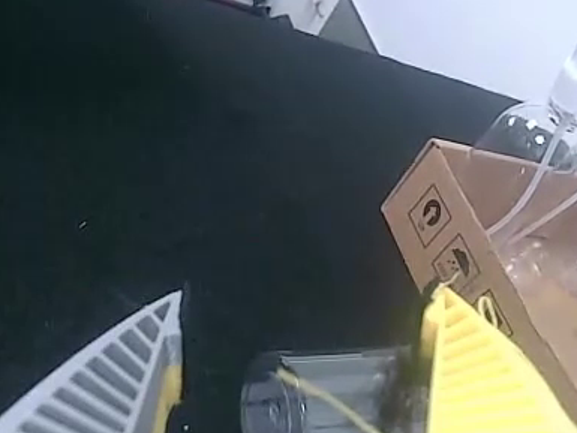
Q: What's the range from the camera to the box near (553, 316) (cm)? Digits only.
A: 37.9
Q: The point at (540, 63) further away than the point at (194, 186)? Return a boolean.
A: True
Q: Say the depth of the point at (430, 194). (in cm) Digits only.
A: 33.8
